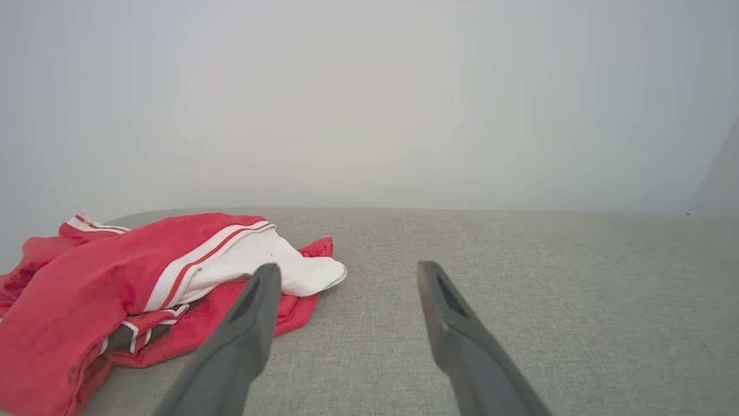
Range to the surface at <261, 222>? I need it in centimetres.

The camera is 34 centimetres from the surface at <261, 222>.

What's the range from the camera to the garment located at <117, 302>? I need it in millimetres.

The garment located at <117, 302> sits about 205 millimetres away.

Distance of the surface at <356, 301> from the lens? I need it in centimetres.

It's 28 centimetres away.

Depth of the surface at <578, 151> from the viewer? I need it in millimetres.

About 575 millimetres from the camera.

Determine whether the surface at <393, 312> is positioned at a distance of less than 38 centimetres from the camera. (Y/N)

Y

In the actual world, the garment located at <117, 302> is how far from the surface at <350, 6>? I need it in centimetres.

It's about 42 centimetres.

